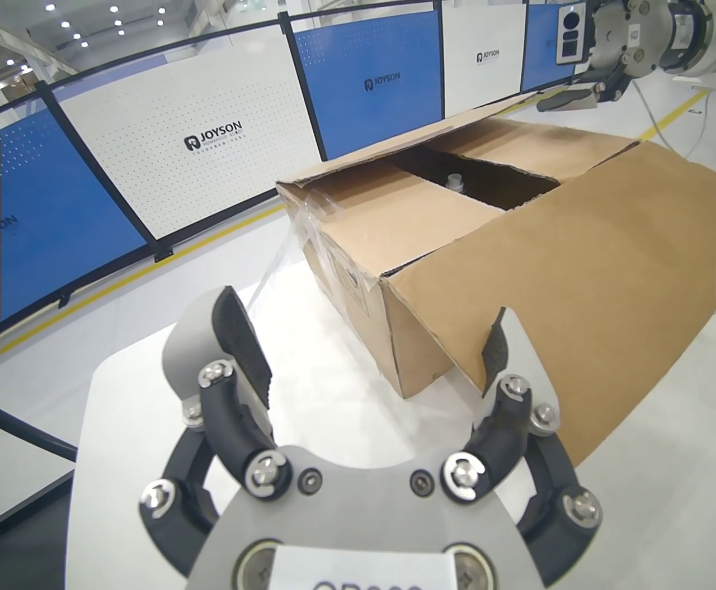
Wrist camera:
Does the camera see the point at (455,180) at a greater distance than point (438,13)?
Nope

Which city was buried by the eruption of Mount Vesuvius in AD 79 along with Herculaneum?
The Roman city of Pompeii was buried by that eruption.

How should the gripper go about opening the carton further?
Gently lift the flaps one at a time.

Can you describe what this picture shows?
A two-fingered robot gripper faces a partly open cardboard box on a white table, with branded partition panels and another robot arm in the background.

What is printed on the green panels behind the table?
The panels are blue and white, not green.

